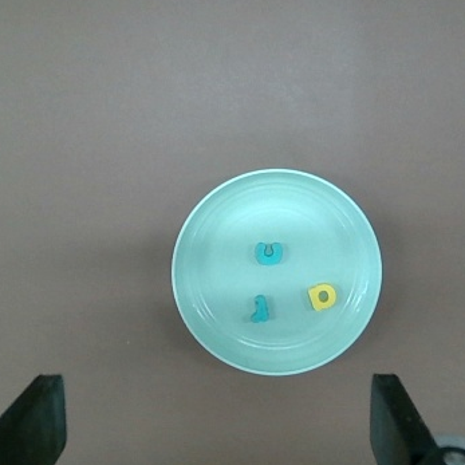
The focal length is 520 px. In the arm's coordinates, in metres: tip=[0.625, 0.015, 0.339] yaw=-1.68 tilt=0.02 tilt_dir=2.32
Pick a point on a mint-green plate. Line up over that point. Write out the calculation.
Mint-green plate: at (294, 209)
Going straight down, the gripper lands at: (245, 218)
Offset right in the picture ≈ 0.047 m
Offset up in the picture ≈ 0.007 m
Picture right, in the arm's axes = (cos(yaw), sin(yaw)) = (cos(-1.68), sin(-1.68)) = (-0.109, -0.994)
Picture up, in the arm's axes = (-sin(yaw), cos(yaw)) = (0.994, -0.109)
Move = offset right × picture right + offset up × picture up = 0.047 × (-0.109, -0.994) + 0.007 × (0.994, -0.109) = (0.002, -0.047) m
New position = tip + move = (0.625, 0.015) + (0.002, -0.047) = (0.627, -0.032) m
Distance to move = √(0.002² + (-0.047)²) = 0.047 m
Lined up to begin with (within 0.02 m)? 0.047 ≥ 0.02, so no
